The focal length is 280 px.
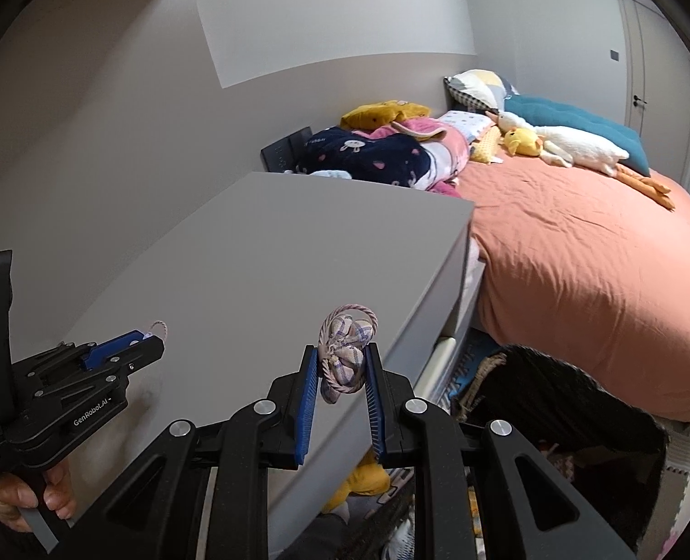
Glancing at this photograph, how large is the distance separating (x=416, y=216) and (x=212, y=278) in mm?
270

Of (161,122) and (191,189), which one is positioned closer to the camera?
(161,122)

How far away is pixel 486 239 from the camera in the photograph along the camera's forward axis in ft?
2.259

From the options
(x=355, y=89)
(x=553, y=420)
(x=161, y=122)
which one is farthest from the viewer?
(x=355, y=89)

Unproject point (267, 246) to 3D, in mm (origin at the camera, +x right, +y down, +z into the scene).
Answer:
(-100, -43, 352)

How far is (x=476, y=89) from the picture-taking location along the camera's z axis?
1.244m

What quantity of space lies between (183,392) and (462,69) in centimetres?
231.0

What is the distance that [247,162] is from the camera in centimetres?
57.4

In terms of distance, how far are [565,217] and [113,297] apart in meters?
1.199

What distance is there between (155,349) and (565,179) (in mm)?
1351

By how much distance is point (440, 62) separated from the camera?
3.872ft

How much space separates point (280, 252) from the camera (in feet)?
1.103

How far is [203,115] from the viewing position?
0.441 meters

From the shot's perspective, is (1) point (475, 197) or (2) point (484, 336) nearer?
(1) point (475, 197)

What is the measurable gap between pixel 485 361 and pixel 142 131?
0.630 meters

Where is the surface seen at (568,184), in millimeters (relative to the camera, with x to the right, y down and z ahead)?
(914, -397, 823)

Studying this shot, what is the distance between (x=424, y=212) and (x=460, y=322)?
33.7cm

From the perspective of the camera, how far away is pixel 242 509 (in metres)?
0.038

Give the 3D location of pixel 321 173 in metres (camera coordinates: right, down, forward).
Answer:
(-0.047, -0.213, 0.531)

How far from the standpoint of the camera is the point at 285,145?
2.071ft

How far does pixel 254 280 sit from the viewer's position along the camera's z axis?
309 mm

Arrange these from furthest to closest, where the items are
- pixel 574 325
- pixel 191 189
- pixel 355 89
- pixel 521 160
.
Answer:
pixel 521 160, pixel 355 89, pixel 574 325, pixel 191 189
